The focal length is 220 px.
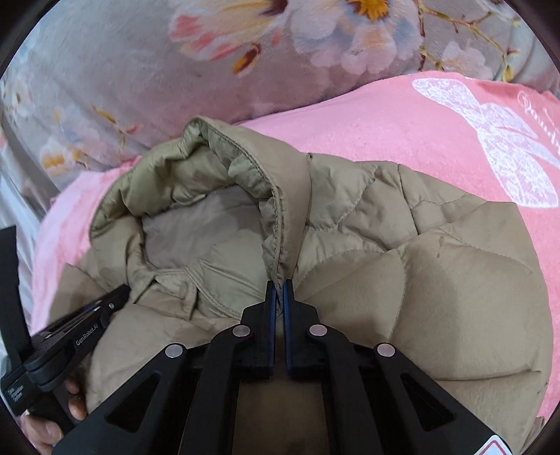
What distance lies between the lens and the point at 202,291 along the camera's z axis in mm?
137

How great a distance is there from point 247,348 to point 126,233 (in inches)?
7.77

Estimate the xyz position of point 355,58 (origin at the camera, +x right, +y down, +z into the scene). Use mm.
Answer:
(111, -265, 230)

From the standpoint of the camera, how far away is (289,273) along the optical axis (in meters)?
0.12

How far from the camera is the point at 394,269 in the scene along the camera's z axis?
93 mm

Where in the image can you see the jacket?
[438,287]

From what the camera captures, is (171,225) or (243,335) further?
(171,225)

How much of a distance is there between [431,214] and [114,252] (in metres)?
0.27

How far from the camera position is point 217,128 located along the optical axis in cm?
12.5

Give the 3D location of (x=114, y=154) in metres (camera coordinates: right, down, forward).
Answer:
(-0.389, -0.188, 0.370)

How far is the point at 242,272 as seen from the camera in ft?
0.44

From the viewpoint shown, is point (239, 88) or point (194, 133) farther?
point (239, 88)

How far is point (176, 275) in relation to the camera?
151 millimetres

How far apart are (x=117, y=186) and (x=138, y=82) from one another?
19.9cm

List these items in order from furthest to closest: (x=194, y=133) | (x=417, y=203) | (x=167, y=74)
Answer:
1. (x=167, y=74)
2. (x=194, y=133)
3. (x=417, y=203)

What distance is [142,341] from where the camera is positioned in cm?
9.7

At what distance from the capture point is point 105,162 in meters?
0.39

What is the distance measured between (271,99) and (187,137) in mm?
206

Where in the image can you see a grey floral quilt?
(140, 70)
